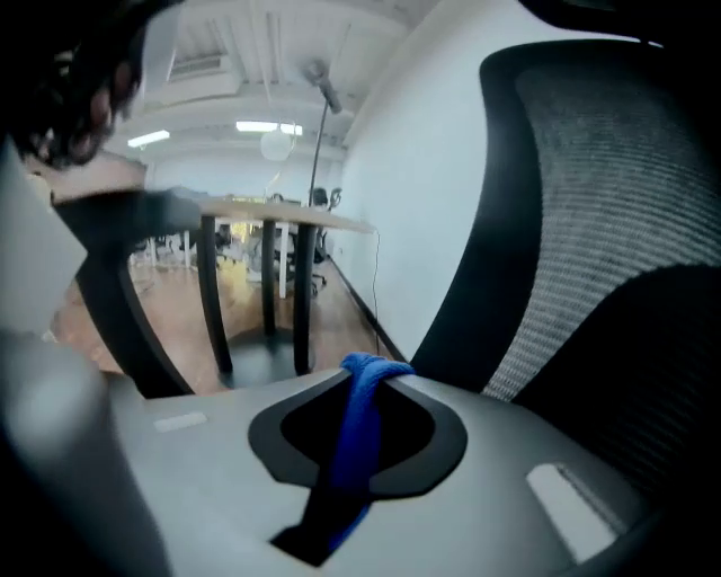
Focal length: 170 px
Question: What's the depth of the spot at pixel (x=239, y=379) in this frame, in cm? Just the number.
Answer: 68.6

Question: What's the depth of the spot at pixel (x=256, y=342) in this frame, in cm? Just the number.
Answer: 97.4

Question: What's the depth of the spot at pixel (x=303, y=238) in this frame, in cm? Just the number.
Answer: 67.3

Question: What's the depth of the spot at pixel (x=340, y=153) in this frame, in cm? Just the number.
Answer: 303.3

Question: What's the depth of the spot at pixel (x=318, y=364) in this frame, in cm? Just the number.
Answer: 94.3

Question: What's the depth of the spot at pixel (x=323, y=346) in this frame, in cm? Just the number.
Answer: 111.4

